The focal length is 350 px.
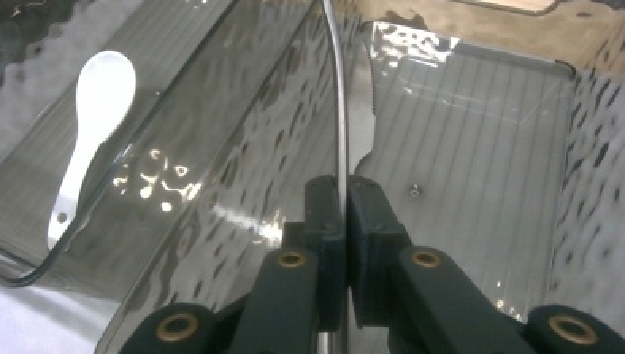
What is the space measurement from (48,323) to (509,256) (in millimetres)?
249

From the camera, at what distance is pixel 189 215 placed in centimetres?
12.4

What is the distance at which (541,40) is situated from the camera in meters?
0.229

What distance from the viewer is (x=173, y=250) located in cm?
12.1

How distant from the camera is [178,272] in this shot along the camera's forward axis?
127 mm

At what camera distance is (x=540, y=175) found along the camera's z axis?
20.0 cm

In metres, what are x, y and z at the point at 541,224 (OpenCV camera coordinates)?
(0.124, 0.026, 0.187)

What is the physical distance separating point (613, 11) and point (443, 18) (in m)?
0.093

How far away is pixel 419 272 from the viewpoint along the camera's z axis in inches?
2.57

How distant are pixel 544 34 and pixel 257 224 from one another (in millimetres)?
220

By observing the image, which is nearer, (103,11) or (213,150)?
(213,150)

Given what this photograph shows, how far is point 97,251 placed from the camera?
5.37 inches

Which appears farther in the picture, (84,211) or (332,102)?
(332,102)

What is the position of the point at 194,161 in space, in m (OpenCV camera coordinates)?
(-0.063, -0.008, 0.182)

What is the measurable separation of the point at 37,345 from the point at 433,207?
22.6 cm

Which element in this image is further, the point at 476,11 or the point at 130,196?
the point at 476,11

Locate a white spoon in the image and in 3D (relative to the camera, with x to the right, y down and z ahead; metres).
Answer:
(92, 115), at (-0.144, -0.041, 0.224)

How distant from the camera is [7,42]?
0.215 m

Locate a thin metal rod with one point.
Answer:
(338, 100)
